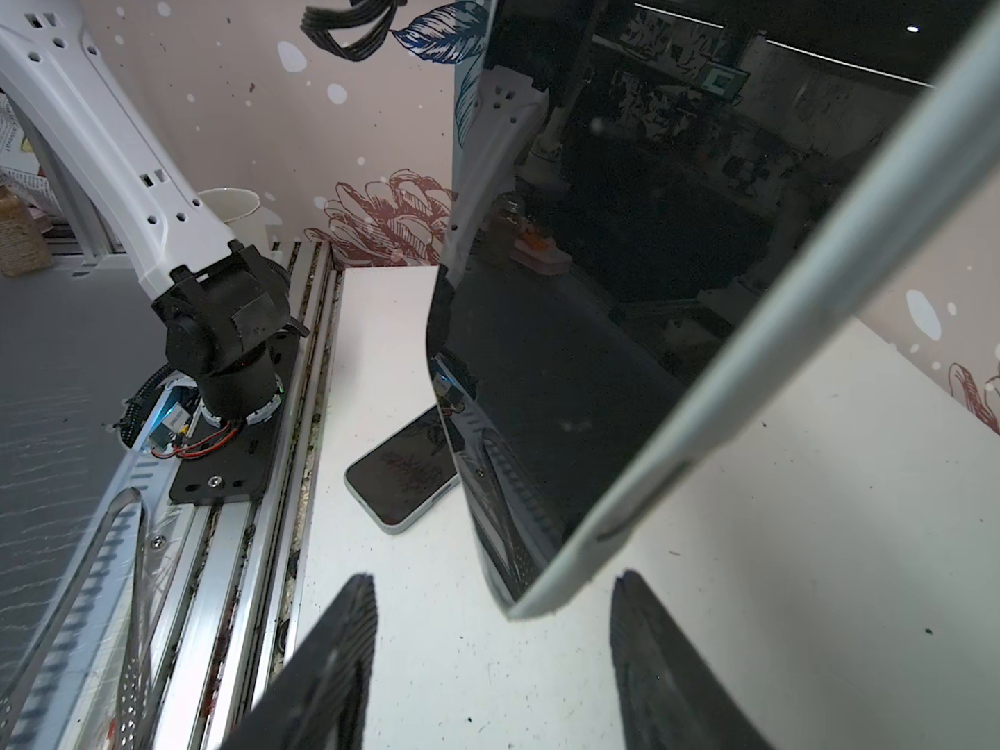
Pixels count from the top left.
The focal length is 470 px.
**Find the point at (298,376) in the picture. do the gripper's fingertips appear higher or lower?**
lower

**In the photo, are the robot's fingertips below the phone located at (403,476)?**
yes

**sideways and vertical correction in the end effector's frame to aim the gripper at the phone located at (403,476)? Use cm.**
7.6 left, 20.1 down

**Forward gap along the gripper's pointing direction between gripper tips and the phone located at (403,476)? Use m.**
0.243

